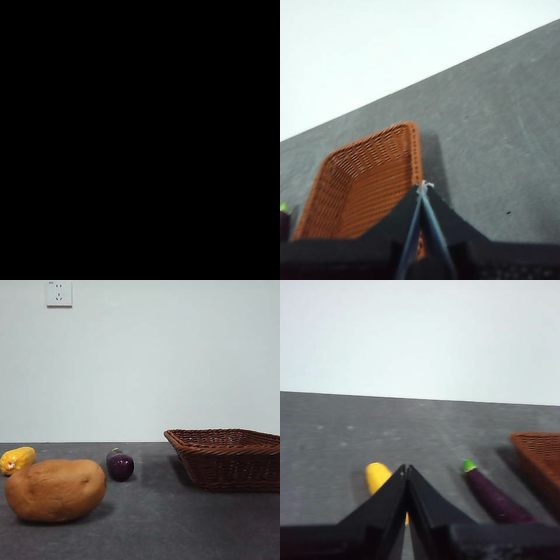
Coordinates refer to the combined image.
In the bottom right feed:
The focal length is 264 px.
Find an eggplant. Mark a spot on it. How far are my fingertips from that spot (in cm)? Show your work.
Where the fingertips would meet: at (406, 473), depth ≈ 13.3 cm
Eggplant: at (495, 495), depth ≈ 42.1 cm
Forward = object depth - fingertip depth = 42.1 - 13.3 = 28.8 cm
Right of the fingertips ≈ 14.0 cm
Down from the fingertips ≈ 9.2 cm
Total distance = √(forward² + right² + down²) = √(28.8² + 14.0² + 9.2²) = 33.3 cm
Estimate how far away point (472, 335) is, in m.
0.753
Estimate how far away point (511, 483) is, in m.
0.506
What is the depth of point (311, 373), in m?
0.692
